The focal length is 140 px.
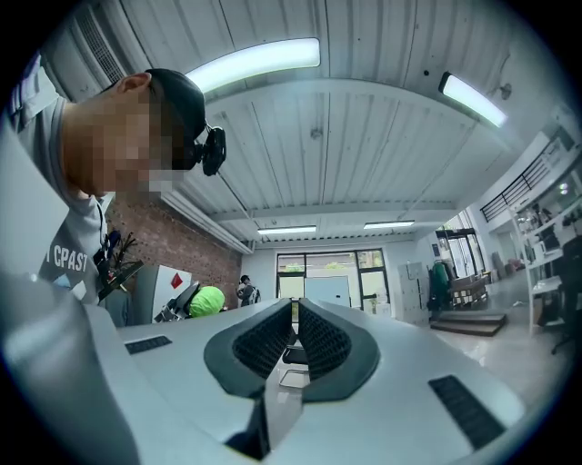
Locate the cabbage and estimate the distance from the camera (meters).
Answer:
(207, 300), 0.275 meters

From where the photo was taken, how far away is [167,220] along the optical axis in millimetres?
1756

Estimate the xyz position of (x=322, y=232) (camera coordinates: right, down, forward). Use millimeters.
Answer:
(828, 2, 3720)

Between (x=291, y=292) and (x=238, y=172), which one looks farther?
(x=291, y=292)

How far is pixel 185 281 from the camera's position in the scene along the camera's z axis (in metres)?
1.443

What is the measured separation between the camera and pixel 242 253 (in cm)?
440.3

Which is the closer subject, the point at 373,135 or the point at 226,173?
the point at 373,135

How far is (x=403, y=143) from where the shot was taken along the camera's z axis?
1.239 m

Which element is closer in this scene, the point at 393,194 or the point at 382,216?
the point at 393,194

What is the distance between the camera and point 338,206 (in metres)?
2.441

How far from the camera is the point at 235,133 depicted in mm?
1256

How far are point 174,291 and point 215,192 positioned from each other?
166.9cm

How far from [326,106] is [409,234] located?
4757 mm

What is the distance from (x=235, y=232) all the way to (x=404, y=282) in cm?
488.8

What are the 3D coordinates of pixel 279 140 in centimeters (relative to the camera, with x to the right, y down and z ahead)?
(-14.3, -103.7, 137.5)

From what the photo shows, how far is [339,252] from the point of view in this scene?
4.340 metres

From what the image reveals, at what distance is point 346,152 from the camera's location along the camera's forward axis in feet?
4.890

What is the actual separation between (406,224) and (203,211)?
14.462ft
